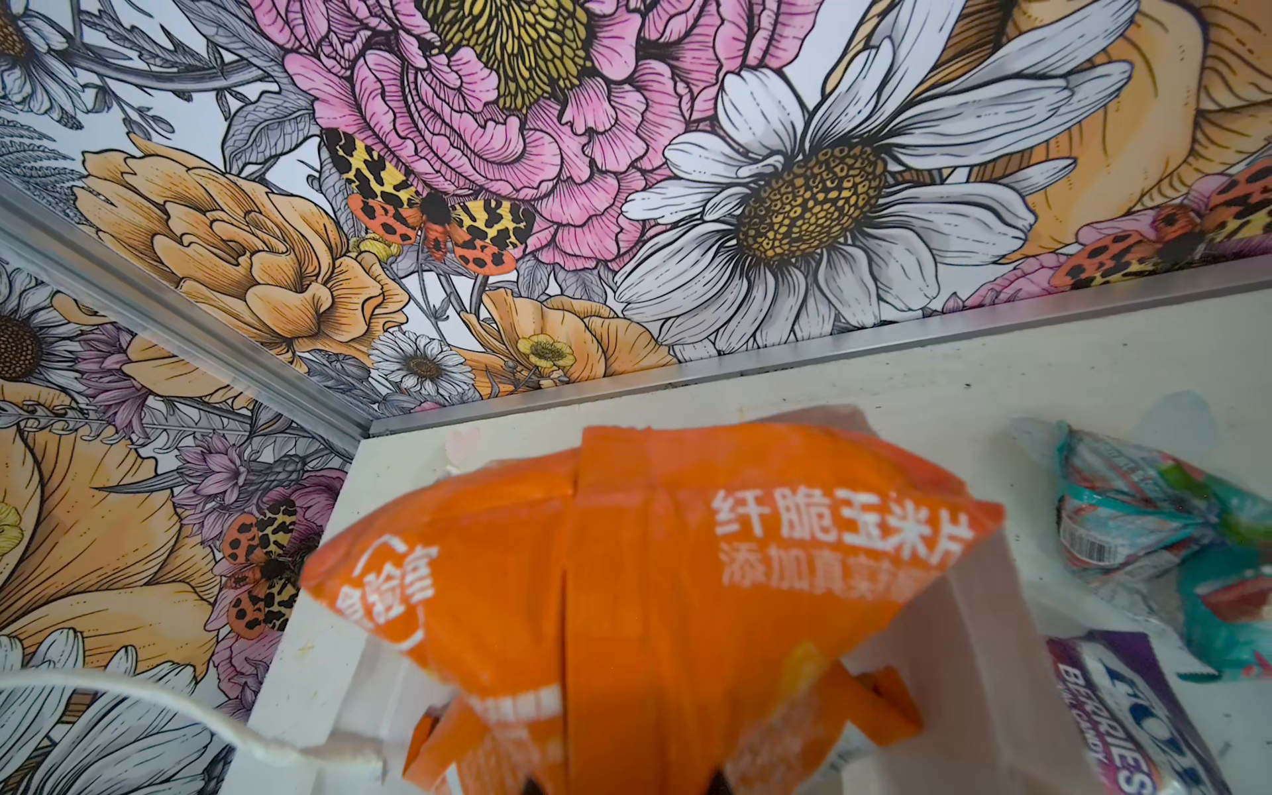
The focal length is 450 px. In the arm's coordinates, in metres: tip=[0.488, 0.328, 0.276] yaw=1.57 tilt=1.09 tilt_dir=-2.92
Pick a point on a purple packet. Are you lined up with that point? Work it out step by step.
Purple packet: at (1150, 754)
Going straight down, the gripper lands at: (617, 676)
Gap right in the picture ≈ 0.161 m
Gap up in the picture ≈ -0.018 m
Picture right, in the arm's axes = (cos(yaw), sin(yaw)) = (cos(1.57), sin(1.57)) = (0.001, 1.000)
Picture up, in the arm's axes = (-sin(yaw), cos(yaw)) = (-1.000, 0.001)
Move = gap right * picture right + gap up * picture up = 0.161 * (0.001, 1.000) + (-0.018) * (-1.000, 0.001) = (0.018, 0.161) m
New position = tip + move = (0.488, 0.328) + (0.018, 0.161) = (0.506, 0.489) m
Distance to move = sqrt(0.018^2 + 0.161^2) = 0.162 m
Lined up (within 0.02 m)? 0.162 >= 0.02, so no
